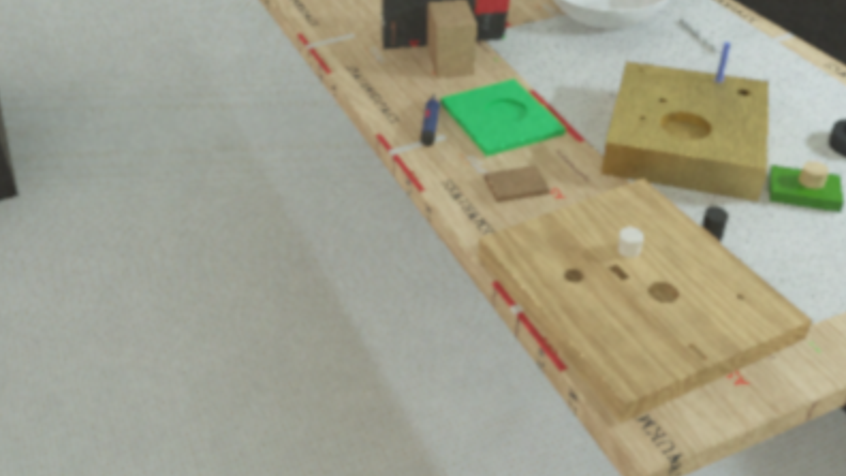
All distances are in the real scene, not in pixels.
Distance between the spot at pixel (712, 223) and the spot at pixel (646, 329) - 6.2 in
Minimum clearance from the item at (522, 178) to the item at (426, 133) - 3.0 in
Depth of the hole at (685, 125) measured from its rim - 0.5 in
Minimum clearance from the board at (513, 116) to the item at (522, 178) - 1.4 in
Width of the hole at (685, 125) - 2.0 in
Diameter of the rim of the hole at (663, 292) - 1.0 in
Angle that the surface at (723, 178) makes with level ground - 90 deg
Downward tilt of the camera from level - 42 deg
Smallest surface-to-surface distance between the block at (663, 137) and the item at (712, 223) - 2.2 in
